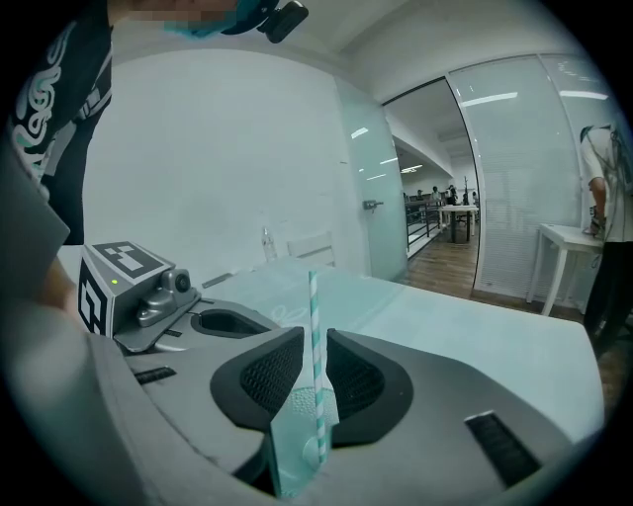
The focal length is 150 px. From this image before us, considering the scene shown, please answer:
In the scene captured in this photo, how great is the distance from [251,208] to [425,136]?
12.098ft

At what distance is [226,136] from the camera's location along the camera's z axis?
65.5cm

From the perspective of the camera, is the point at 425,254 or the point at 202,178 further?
the point at 425,254

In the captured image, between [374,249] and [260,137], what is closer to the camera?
[260,137]

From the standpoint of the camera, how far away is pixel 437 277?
1561 mm

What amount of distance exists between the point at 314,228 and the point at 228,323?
0.93 m

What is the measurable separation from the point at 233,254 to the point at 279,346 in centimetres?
81.3

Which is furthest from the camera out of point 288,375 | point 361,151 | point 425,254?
point 425,254

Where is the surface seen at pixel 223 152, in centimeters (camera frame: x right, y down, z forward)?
(-51.7, -54.8, 66.2)

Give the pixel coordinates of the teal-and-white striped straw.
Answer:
(313, 295)

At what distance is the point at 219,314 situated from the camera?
12.6 centimetres

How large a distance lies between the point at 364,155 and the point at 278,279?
4.200 feet

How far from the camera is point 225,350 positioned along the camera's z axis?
0.206 feet

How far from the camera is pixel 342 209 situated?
1.14 m

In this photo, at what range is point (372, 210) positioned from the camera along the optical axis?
1.27 metres

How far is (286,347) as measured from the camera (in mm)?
81

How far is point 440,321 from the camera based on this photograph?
21.0cm

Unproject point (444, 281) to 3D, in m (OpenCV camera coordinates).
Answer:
(1.522, 0.354, 1.442)
